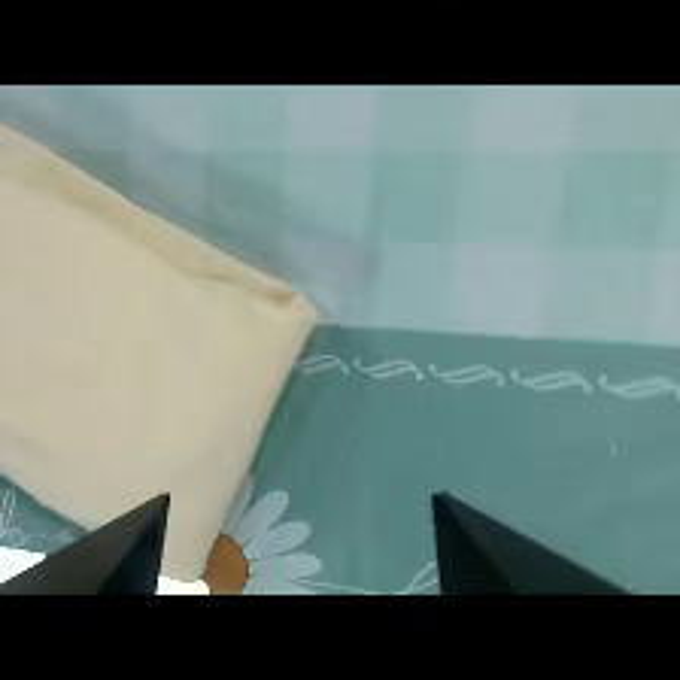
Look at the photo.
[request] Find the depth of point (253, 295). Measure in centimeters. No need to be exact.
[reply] approximately 33 centimeters
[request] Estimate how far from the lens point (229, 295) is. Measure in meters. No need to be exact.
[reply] approximately 0.33 meters
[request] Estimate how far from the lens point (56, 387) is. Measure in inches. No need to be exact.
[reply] approximately 15 inches
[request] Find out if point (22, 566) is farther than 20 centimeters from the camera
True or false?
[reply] true
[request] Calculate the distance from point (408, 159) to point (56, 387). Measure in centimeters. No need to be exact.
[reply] approximately 22 centimeters
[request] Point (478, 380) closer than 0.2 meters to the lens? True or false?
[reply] false
